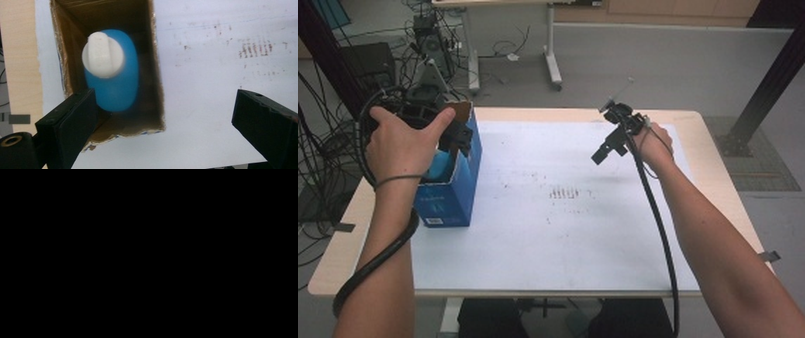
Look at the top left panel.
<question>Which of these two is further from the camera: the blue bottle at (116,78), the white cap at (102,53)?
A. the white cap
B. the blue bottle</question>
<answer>B.</answer>
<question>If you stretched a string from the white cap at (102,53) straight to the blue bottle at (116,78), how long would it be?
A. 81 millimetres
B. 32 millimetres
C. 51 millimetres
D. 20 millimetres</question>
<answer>B.</answer>
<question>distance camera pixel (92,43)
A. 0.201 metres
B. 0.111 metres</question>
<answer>B.</answer>
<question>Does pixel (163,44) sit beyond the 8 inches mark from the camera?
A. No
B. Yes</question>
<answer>B.</answer>
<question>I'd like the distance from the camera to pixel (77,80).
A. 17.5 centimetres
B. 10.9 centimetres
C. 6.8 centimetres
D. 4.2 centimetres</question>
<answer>A.</answer>
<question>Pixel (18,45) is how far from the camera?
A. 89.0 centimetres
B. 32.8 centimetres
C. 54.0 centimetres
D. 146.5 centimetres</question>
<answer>B.</answer>
